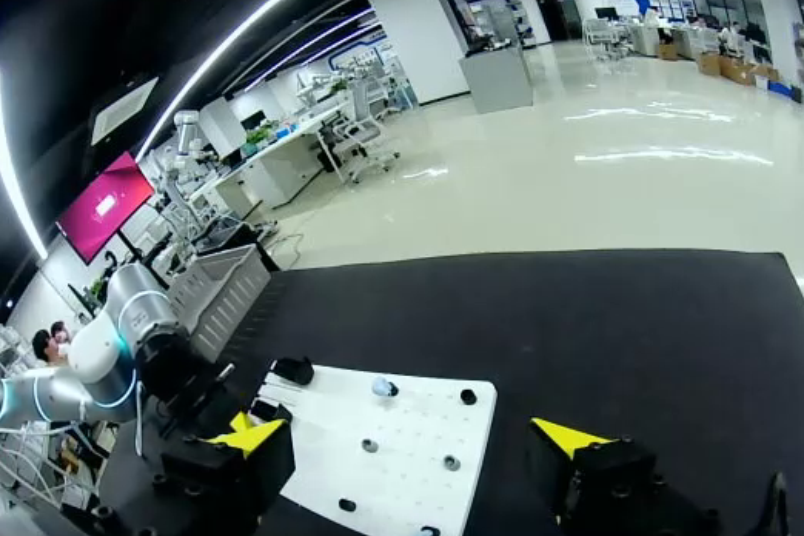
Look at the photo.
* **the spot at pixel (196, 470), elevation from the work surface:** 21.5 cm
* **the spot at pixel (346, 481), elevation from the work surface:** 0.0 cm
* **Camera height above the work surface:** 26.0 cm
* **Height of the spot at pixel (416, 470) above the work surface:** 0.0 cm
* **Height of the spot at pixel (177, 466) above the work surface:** 21.8 cm
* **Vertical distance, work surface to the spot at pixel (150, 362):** 15.8 cm
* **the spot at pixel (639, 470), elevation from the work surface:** 17.3 cm
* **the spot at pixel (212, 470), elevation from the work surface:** 21.4 cm
